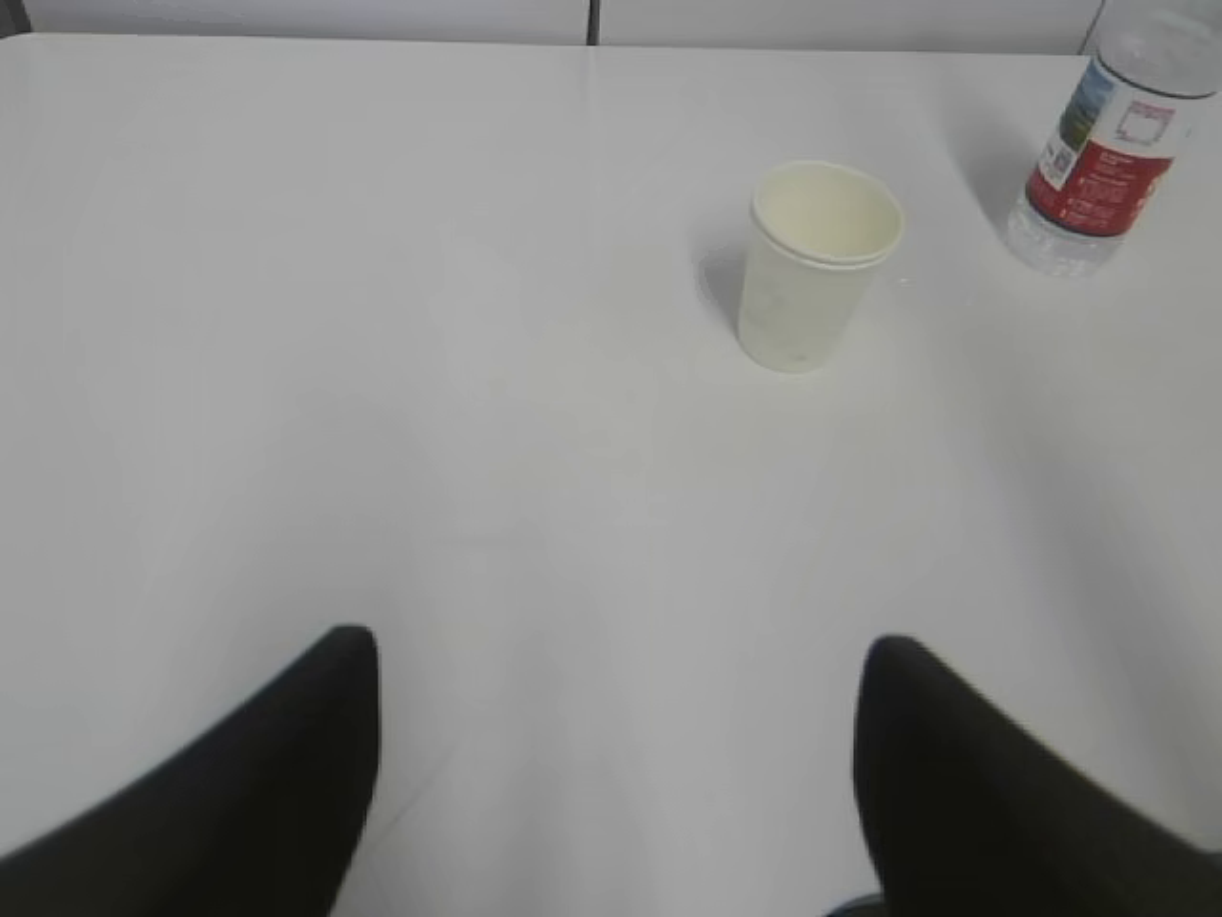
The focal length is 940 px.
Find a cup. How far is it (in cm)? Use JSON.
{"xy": [829, 220], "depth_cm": 46.2}
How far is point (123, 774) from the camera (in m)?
0.34
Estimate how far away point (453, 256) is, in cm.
53.4
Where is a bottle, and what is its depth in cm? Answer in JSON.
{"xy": [1152, 77], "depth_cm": 45.4}
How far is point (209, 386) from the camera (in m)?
0.46
